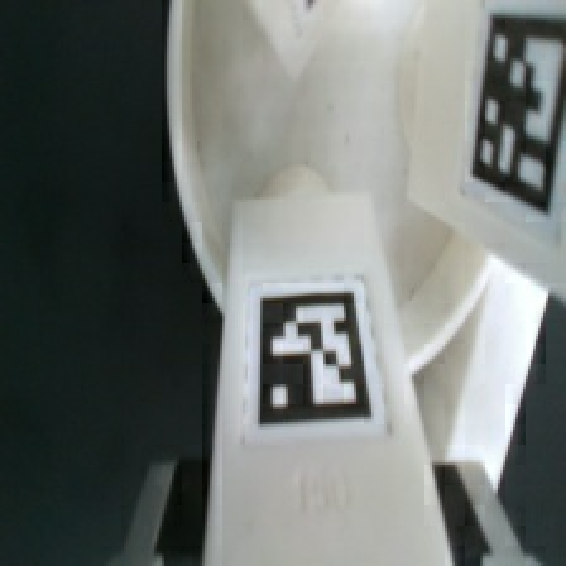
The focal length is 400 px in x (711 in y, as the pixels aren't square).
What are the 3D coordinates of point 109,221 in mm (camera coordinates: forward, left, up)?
(135, 60, 11)

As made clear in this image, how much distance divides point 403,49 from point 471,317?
53mm

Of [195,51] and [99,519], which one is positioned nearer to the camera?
[195,51]

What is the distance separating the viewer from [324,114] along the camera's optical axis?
0.13 meters

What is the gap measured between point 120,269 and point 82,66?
3.8 centimetres

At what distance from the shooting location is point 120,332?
0.14 m

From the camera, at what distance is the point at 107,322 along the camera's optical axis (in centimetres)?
14.1

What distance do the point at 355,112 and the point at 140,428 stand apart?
3.93 inches

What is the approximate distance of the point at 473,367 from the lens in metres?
0.13

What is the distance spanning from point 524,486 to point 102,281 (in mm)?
176

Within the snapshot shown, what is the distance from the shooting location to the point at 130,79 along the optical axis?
130 mm

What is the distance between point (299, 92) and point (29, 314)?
3.99 inches

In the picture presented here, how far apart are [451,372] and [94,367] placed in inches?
4.86

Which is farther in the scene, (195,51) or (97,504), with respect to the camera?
(97,504)

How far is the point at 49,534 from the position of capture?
15.0cm

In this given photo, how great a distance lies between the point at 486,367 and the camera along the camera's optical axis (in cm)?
12.6

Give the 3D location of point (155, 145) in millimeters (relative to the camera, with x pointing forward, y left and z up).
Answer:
(133, 44, 25)

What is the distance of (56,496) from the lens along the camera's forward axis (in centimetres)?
14.8

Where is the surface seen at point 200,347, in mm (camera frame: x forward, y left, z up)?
(146, 32, -14)

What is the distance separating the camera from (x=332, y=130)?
0.13m

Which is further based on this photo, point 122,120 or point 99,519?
point 99,519
